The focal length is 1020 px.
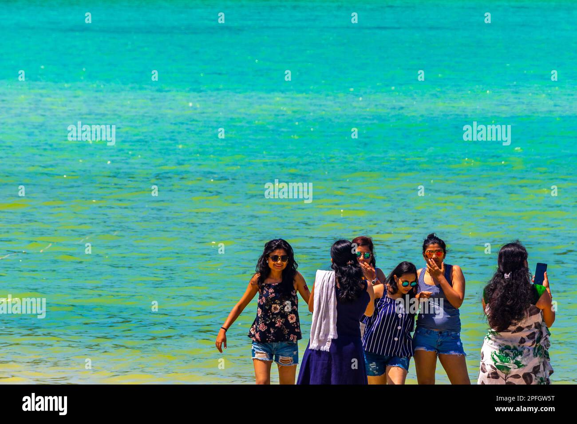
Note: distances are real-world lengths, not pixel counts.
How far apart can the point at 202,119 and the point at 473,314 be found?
26589mm

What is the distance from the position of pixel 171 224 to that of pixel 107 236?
1.63 meters

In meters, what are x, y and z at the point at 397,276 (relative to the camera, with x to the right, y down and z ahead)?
(0.77, 0.46, 7.18)

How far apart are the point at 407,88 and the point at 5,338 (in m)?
36.4

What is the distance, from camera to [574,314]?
489 inches

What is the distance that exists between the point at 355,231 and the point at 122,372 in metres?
9.80

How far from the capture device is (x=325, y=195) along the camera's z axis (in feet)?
75.6

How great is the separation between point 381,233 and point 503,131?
60.8ft

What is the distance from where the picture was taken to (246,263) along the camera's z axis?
16047 mm

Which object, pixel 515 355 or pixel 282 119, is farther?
pixel 282 119

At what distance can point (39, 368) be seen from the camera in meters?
9.69

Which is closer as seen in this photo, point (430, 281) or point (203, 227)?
point (430, 281)

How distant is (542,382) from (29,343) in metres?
6.10

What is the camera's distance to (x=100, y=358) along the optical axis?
10250 millimetres

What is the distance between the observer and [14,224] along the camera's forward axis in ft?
63.0

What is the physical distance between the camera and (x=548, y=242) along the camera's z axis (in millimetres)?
18000

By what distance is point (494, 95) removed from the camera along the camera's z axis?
43.6 m

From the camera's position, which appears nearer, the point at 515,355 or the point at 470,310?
the point at 515,355

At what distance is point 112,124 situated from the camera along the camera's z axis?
3659 cm

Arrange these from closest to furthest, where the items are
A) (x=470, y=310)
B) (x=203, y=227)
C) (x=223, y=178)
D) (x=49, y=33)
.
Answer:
(x=470, y=310) → (x=203, y=227) → (x=223, y=178) → (x=49, y=33)

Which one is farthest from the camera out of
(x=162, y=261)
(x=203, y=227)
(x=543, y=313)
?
(x=203, y=227)

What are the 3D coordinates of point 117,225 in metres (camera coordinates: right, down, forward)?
(-3.23, 0.26, 19.33)

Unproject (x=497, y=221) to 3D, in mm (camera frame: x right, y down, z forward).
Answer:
(4096, 196, 20016)
